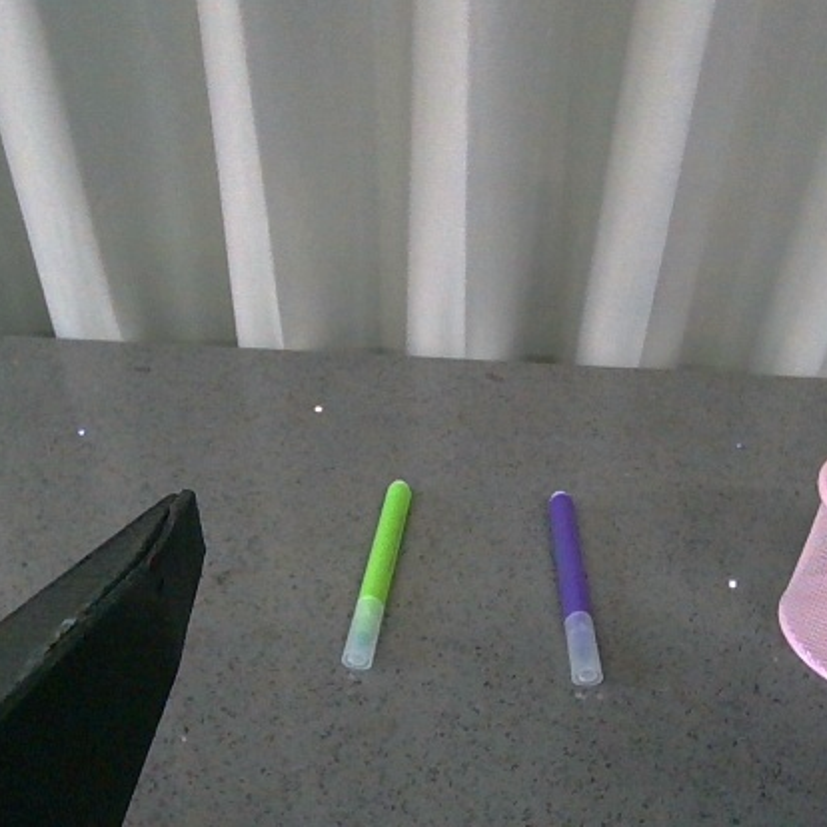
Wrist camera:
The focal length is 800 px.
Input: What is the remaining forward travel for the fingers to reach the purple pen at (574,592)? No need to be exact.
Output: Around 0.24 metres to go.
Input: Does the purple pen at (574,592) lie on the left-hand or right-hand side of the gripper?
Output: right
